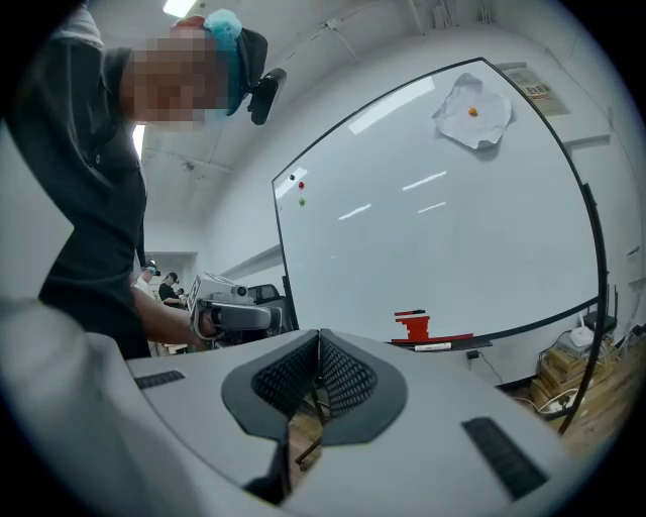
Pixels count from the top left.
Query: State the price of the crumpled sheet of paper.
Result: Can't tell from the photo
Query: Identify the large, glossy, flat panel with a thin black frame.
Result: It is a whiteboard.
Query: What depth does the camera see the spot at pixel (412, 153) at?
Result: Estimated at 0.386 meters.
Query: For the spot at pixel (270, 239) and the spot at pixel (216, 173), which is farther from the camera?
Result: It would be the spot at pixel (216, 173).
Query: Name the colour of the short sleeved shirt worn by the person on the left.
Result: Black
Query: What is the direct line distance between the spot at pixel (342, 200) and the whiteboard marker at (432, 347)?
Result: 0.595 meters or so.
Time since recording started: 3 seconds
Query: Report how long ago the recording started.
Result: The recording started 3 seconds ago.
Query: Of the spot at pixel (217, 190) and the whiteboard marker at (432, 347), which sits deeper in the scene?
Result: The spot at pixel (217, 190) lies farther out.
